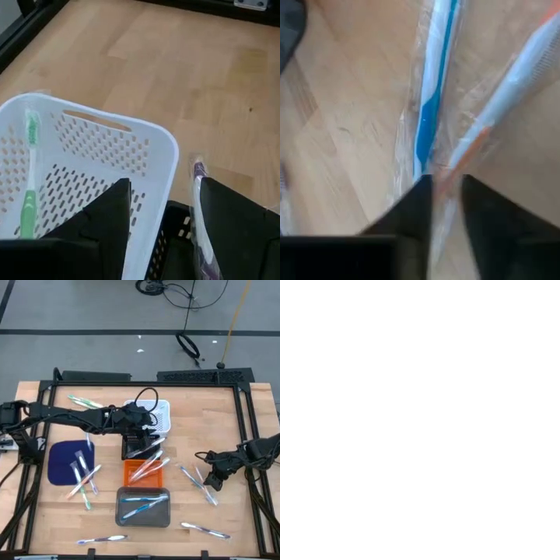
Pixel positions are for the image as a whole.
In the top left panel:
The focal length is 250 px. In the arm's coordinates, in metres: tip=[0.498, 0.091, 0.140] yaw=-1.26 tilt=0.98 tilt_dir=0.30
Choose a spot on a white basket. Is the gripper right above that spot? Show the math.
White basket: pixel (100, 168)
Where the gripper would land: (156, 224)
Error right in the picture ≈ -0.050 m
Error up in the picture ≈ 0.082 m
Picture right, in the arm's axes = (cos(yaw), sin(yaw)) = (cos(-1.26), sin(-1.26)) = (0.306, -0.952)
Picture up, in the arm's axes = (-sin(yaw), cos(yaw)) = (0.952, 0.306)
Move = error right × picture right + error up × picture up = -0.050 × (0.306, -0.952) + 0.082 × (0.952, 0.306) = (0.063, 0.073) m
New position = tip + move = (0.498, 0.091) + (0.063, 0.073) = (0.561, 0.164) m
Distance to move = √(0.063² + 0.073²) = 0.096 m
Lined up (within 0.02 m)? 0.096 ≥ 0.02, so no
